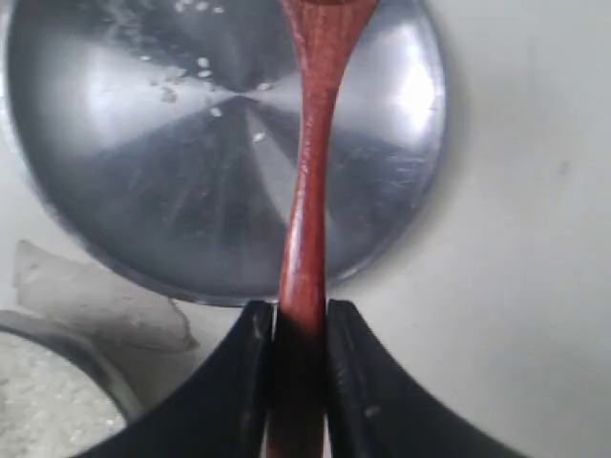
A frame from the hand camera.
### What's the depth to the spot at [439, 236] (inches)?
9.5 in

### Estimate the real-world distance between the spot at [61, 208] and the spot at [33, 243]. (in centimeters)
3.0 cm

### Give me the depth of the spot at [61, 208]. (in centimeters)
20.2 cm

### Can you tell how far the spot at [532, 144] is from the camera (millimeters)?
247 mm

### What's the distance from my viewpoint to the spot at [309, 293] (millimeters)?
105 mm

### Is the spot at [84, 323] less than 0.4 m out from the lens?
yes

